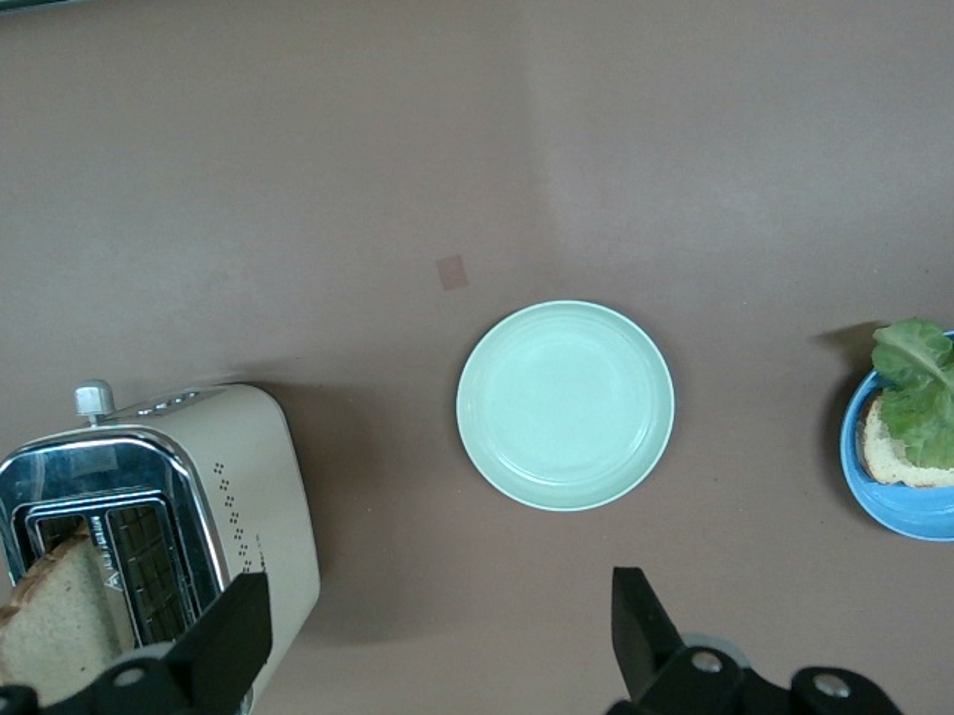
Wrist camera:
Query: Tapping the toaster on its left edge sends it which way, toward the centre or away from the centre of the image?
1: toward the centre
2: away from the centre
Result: 1
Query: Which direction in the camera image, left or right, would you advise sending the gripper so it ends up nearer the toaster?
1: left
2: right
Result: 1
